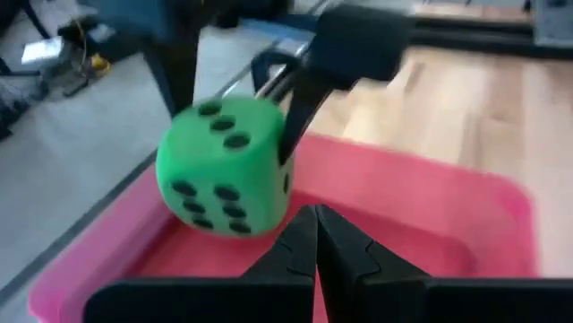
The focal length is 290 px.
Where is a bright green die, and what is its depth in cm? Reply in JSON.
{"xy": [224, 179], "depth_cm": 16.6}
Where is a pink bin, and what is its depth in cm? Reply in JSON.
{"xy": [444, 213], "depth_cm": 23.9}
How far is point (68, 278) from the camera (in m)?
0.19
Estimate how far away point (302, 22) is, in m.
0.15
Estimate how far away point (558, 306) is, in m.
0.04
